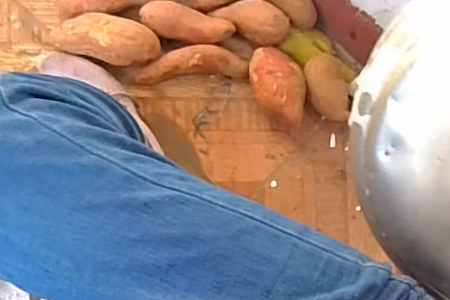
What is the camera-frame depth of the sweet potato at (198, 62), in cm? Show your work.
Opposite edges: (136, 71), (248, 64)
Actual size across the view ≈ 16.9 cm
Apparent size = √((248 - 136)² + (71 - 64)²) = 112 px
Focal length ≈ 540 px
Distance = focal length · actual size / apparent size = 540 · 16.9 / 112 = 81.5 cm
